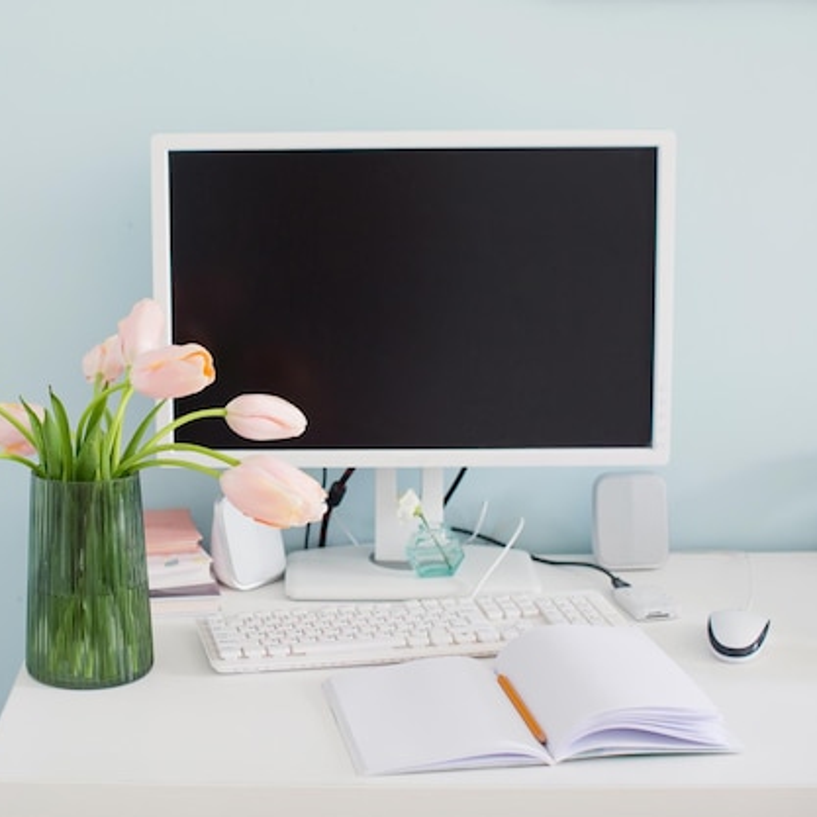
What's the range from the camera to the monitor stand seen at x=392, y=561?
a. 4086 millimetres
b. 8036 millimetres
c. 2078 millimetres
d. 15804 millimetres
c.
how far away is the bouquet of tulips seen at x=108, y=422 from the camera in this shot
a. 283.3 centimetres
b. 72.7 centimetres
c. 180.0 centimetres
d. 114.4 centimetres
c.
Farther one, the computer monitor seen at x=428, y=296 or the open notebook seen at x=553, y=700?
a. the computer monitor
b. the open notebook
a.
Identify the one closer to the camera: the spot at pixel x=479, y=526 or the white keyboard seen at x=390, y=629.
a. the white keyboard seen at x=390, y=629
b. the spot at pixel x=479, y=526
a.
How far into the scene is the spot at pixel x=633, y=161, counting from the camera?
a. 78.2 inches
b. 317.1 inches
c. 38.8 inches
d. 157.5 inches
a.
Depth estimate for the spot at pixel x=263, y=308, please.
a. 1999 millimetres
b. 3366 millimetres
a.
